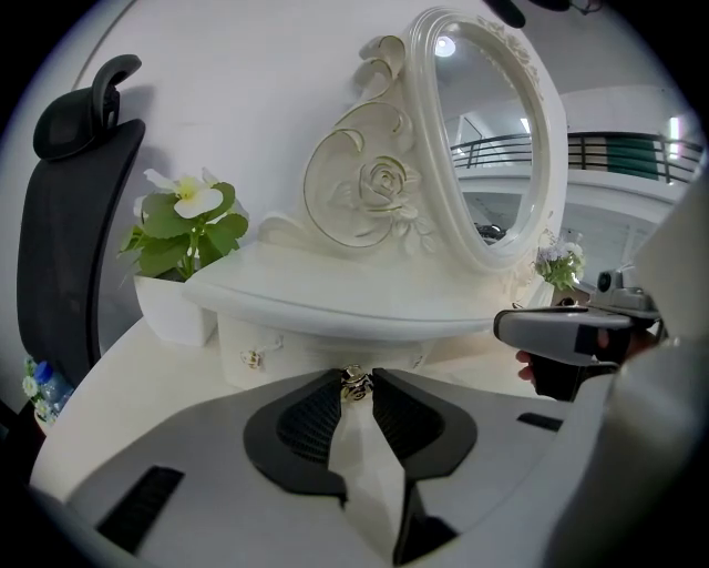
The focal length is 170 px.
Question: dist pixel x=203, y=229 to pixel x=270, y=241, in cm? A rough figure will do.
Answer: About 9 cm.

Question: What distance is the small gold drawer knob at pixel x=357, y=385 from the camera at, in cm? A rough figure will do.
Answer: About 10 cm.

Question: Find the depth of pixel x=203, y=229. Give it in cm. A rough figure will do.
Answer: About 8 cm.

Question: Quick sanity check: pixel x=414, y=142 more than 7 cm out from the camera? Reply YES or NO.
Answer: YES.

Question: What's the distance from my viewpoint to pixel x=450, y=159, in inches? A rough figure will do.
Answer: About 7 in.

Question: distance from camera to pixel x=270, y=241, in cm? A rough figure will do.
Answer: About 17 cm.

